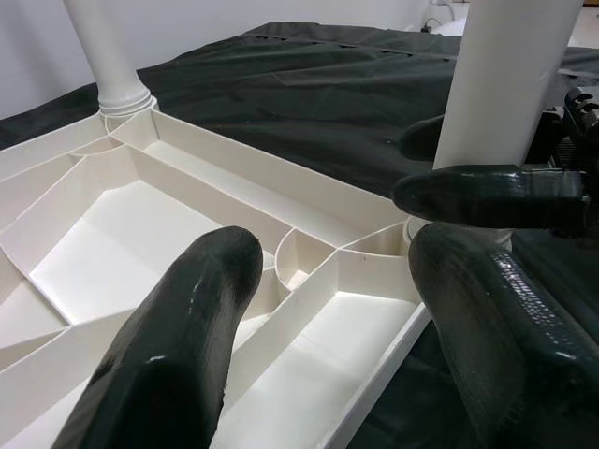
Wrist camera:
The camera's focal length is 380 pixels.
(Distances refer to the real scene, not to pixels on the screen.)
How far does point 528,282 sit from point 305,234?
approx. 0.181 metres
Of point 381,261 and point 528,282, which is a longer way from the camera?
point 381,261
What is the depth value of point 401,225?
approx. 0.227 metres
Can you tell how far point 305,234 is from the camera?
approx. 0.242 metres
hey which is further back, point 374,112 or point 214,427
point 374,112
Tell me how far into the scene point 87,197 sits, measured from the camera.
approx. 0.328 metres
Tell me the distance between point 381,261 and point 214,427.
approx. 0.162 metres
